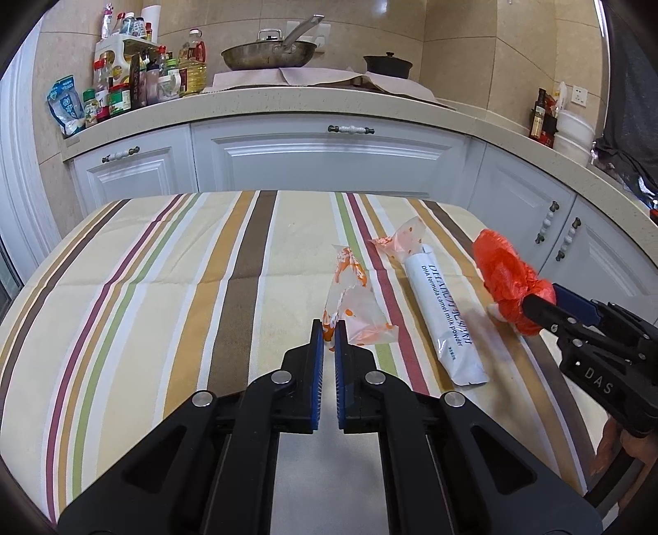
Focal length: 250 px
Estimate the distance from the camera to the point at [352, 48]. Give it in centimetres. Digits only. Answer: 81.4
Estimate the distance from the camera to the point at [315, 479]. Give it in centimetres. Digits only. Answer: 10.9
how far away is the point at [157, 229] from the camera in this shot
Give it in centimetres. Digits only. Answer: 29.7
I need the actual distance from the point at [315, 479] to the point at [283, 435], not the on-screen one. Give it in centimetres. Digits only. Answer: 3.5
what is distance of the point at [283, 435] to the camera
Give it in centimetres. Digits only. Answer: 13.0
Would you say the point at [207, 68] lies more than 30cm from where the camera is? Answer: yep
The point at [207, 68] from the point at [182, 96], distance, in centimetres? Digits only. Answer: 17.1
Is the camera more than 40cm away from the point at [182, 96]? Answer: yep
